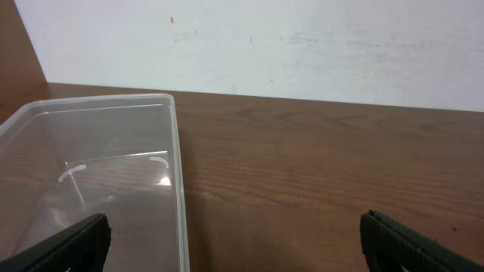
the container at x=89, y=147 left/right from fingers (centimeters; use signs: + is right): -23.7
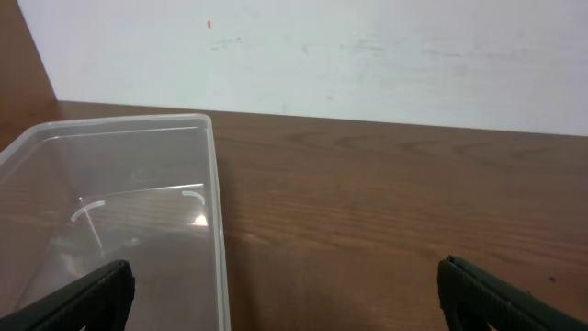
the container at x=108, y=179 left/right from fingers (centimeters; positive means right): -23.6
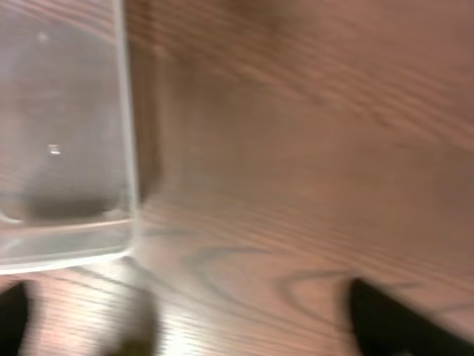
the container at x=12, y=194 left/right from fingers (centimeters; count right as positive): -20.4
